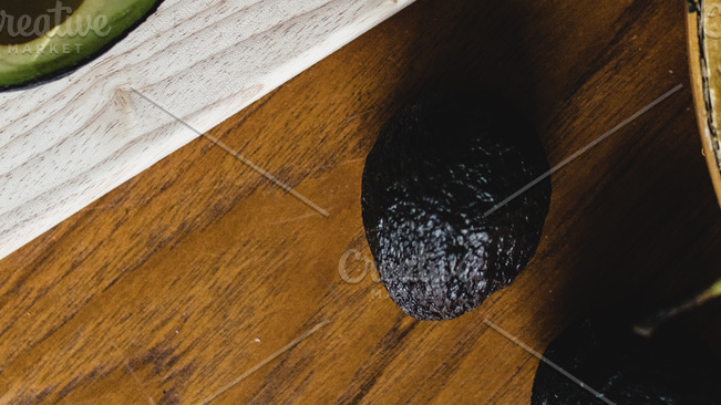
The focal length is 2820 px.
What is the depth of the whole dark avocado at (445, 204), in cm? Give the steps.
Edge pixels: (449, 90), (449, 319)
True span ≈ 6.6 cm
Span in pixels = 319 - 90 = 229 px
Distance = focal length × true span / span in pixels = 2820 × 6.6 / 229 = 81.3 cm
